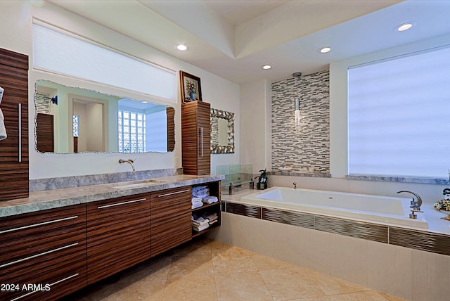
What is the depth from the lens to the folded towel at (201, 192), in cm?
277.0
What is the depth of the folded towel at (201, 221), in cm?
263.8
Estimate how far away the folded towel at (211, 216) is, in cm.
282.4
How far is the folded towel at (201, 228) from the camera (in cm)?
259.8
